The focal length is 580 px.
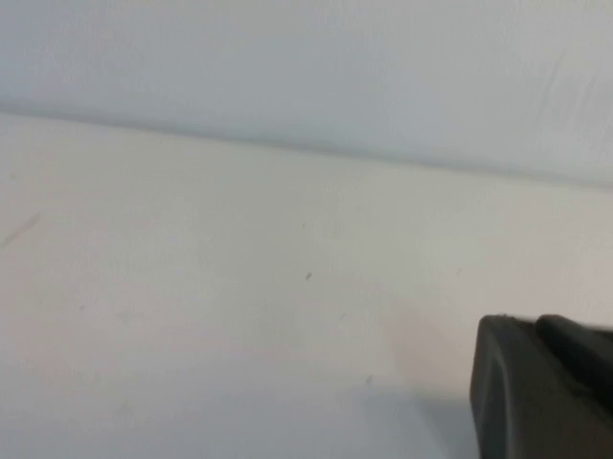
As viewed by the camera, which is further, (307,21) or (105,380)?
(307,21)

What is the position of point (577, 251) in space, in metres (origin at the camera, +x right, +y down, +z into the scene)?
(0.220, 0.012, 0.469)

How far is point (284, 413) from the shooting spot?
30.7cm

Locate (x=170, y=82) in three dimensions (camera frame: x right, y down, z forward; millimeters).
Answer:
(-138, -162, 608)

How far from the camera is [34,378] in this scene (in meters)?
0.312

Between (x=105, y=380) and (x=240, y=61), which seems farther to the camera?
(x=240, y=61)

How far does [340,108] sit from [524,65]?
0.184 meters

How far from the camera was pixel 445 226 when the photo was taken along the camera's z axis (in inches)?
19.59

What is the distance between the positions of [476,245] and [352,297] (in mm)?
134

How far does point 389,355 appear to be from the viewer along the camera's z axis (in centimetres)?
34.9

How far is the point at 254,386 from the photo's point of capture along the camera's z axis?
32.0 centimetres

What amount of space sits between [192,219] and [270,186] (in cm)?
9.6

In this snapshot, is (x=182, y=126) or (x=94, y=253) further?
(x=182, y=126)

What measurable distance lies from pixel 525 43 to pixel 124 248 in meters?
0.415

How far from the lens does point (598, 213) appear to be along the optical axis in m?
0.535

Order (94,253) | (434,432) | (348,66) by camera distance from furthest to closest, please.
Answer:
(348,66)
(94,253)
(434,432)

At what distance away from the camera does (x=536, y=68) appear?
1.869 feet

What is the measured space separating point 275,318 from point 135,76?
0.361 metres

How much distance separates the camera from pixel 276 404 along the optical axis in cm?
31.1

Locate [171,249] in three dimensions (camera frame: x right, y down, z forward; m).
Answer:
(-0.098, 0.009, 0.433)

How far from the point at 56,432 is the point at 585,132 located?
558mm

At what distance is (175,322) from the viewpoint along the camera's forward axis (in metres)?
0.358

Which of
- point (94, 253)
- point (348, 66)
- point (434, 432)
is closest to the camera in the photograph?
point (434, 432)
